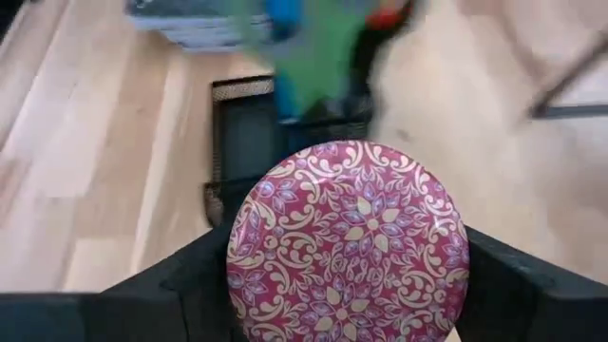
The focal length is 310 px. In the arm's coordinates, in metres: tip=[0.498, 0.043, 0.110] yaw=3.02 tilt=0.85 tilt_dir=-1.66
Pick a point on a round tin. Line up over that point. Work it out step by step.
Round tin: at (348, 244)
Going straight down, the gripper lands at: (336, 223)
Offset right in the image ≈ 0.001 m
Offset up in the image ≈ -0.014 m
Image right, in the arm's axes = (cos(yaw), sin(yaw)) = (cos(3.02), sin(3.02)) = (-0.993, 0.121)
Image up, in the arm's axes = (-sin(yaw), cos(yaw)) = (-0.121, -0.993)
Move = offset right × image right + offset up × image up = 0.001 × (-0.993, 0.121) + (-0.014) × (-0.121, -0.993) = (0.001, 0.014) m
Goal = tip + move = (0.498, 0.043) + (0.001, 0.014) = (0.499, 0.057) m
Length of the move = √(0.001² + 0.014²) = 0.014 m
Lined up before the move (within 0.02 m)? 0.014 < 0.02, so yes
